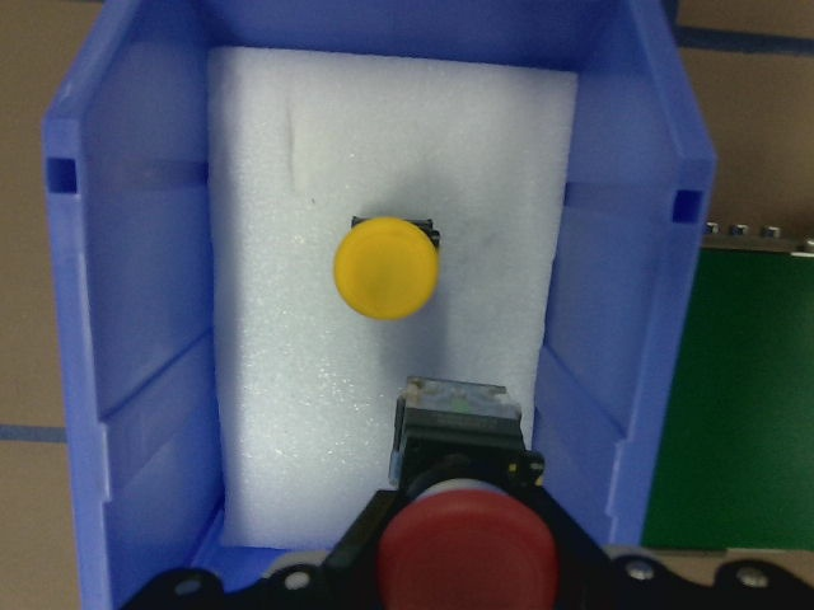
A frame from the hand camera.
**If the white foam tows the red button at (471, 549) behind it, which way is the pair heading in the image, left or right?**
left

**From the camera's view, would pushing the red button at (471, 549) on its left side make it slide toward the white foam?**
no

**Which fits the blank to make this false, farther from or closer to: 'the red button at (471, 549) is ___ the camera than the white foam'?**
farther from

